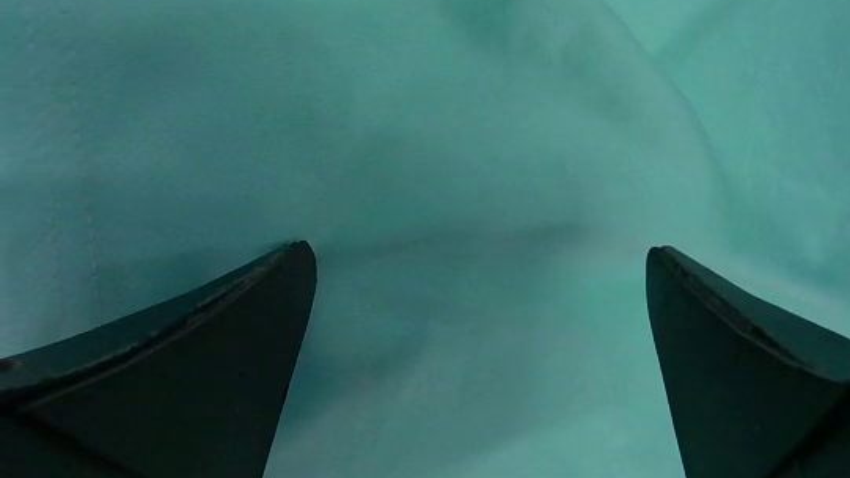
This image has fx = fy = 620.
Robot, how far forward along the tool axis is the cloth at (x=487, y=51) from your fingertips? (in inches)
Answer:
2.2
